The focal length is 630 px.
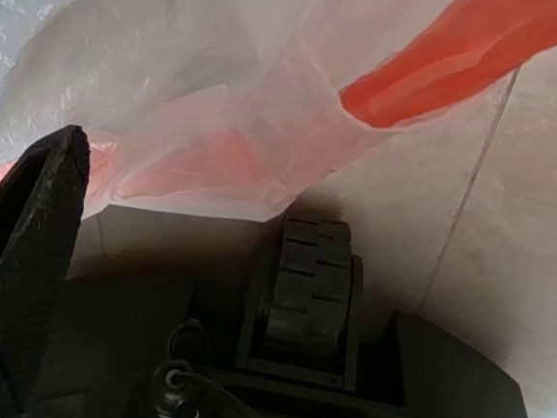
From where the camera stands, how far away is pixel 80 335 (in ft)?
1.587

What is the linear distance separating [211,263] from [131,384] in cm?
17.3

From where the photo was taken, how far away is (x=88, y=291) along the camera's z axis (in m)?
0.557

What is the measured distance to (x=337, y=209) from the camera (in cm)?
53.2

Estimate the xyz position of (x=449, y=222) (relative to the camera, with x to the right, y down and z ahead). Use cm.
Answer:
(14.5, 1.1, 53.2)

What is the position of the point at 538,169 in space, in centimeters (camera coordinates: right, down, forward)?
(20.2, -3.1, 48.3)

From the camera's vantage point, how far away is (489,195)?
506 millimetres

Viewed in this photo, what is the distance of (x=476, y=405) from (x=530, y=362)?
0.178 metres

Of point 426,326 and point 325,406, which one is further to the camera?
point 426,326

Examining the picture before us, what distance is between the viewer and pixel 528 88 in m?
0.437

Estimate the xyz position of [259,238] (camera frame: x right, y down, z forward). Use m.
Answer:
(-0.016, 0.024, 0.528)

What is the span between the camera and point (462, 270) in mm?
568

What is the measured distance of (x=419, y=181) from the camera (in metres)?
0.505

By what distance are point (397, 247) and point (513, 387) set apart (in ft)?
0.548

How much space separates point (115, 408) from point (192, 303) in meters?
0.150

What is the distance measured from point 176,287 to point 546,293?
33.5 cm

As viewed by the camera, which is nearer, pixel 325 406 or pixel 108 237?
pixel 325 406

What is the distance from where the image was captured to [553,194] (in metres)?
0.497

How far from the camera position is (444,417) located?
43.0cm

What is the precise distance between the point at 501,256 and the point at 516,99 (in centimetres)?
16.2
